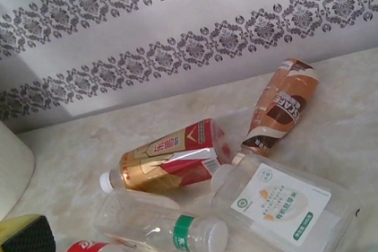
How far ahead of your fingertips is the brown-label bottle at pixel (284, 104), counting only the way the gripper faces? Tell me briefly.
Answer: The axial distance from the jaws to the brown-label bottle at pixel (284, 104) is 33.0 cm.
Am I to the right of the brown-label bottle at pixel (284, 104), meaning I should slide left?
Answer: no
